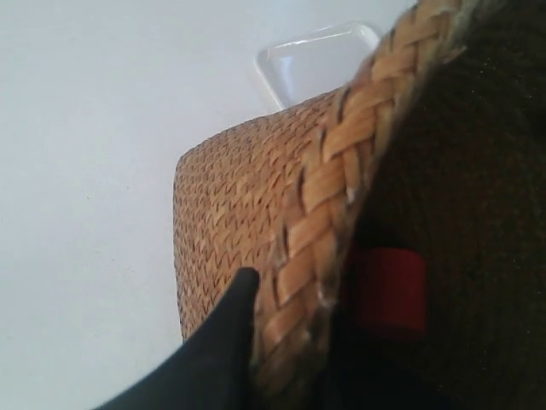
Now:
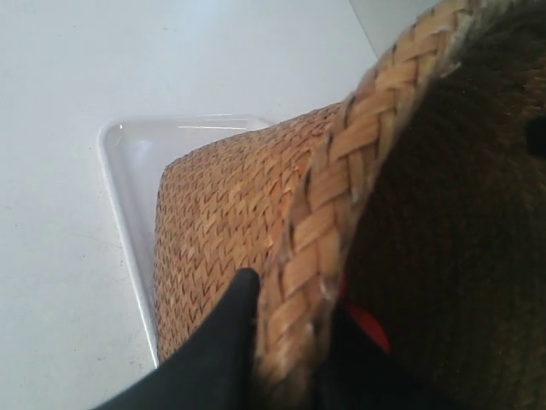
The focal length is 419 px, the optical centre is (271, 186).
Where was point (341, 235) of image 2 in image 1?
moved
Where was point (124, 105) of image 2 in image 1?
[262, 42]
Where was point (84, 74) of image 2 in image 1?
[231, 30]
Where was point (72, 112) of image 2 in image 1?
[232, 55]
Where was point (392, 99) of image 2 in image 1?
moved
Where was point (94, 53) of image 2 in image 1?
[233, 14]
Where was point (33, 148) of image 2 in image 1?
[218, 81]
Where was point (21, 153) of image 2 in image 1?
[212, 85]
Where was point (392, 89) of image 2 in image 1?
moved
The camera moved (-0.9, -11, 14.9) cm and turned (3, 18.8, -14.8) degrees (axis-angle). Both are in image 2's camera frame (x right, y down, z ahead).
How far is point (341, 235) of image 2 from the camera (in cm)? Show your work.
Same point in image 1: it moved, so can't triangulate
Depth by eye ≈ 7.2 cm
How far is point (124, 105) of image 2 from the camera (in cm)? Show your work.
Same point in image 1: (262, 42)
Lens distortion: small
With the camera's turn undone = (262, 42) rotated by (-3, -18.8, 14.8) degrees = (158, 44)
Disparity in y = 44 − 105 = -61 px
Pixels from centre = 44 − 186 = -142 px
Depth = (focal length × move down − pixels from centre × move ahead) ÷ disparity = (419 × (-11) − (-142) × 14.9) ÷ (-61) = (-4609 − (-2115.8)) ÷ (-61) = -2493.2 ÷ (-61) = 40.9 cm
